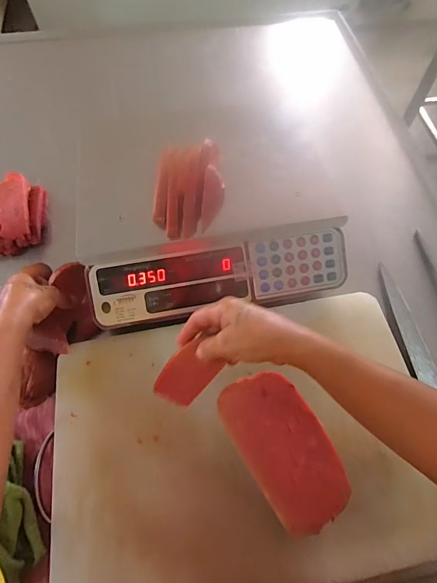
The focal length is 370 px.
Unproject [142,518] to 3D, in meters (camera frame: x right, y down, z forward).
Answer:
(-0.080, 0.235, 0.432)

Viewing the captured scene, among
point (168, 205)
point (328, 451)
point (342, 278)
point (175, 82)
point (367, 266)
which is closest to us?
point (328, 451)

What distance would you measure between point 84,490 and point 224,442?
159mm

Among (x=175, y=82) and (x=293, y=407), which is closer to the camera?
(x=293, y=407)

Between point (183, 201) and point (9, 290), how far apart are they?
233 mm

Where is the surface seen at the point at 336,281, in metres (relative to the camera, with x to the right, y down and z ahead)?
(0.166, -0.018, 0.521)

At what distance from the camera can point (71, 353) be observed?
0.502 m

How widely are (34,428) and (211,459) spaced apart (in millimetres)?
218

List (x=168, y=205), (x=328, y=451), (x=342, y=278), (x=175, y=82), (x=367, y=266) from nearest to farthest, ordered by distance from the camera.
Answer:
(x=328, y=451)
(x=168, y=205)
(x=342, y=278)
(x=367, y=266)
(x=175, y=82)

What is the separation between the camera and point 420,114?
163.3cm

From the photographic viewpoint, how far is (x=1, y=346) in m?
0.389

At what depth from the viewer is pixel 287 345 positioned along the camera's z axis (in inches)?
13.38

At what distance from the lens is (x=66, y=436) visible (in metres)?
0.464

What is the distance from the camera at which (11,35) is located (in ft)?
6.516

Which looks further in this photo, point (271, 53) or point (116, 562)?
point (271, 53)

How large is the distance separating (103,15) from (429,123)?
1.940 metres

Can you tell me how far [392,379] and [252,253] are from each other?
240mm

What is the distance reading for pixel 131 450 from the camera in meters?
0.453

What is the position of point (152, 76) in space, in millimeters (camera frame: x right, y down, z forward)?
(-143, -468, 760)

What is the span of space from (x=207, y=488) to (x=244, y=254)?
274mm

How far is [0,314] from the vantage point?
0.421 meters

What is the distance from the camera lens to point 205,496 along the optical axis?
43.8 centimetres

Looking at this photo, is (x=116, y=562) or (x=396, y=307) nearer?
(x=116, y=562)
